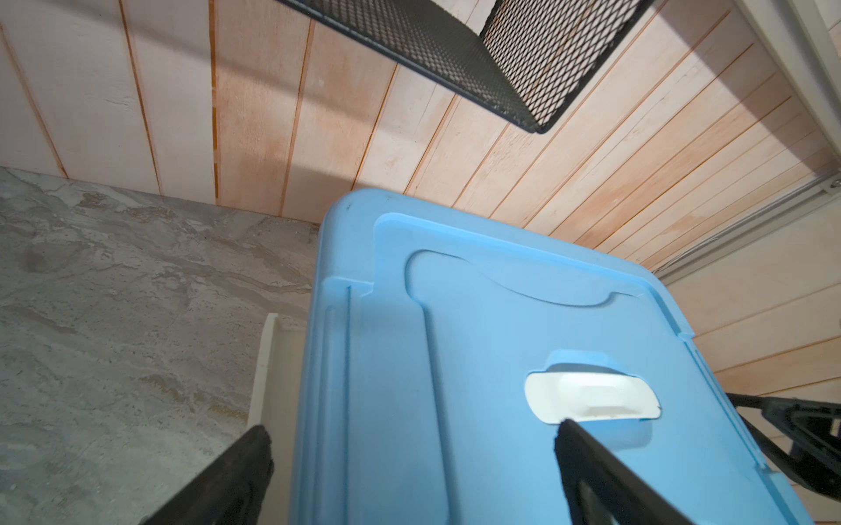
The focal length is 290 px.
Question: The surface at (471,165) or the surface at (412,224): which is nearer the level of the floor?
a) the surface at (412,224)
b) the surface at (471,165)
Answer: b)

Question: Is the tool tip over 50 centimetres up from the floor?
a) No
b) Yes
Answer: a)

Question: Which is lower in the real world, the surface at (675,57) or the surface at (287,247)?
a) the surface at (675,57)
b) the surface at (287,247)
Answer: b)

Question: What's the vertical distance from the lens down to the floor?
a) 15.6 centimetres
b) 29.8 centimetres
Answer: b)

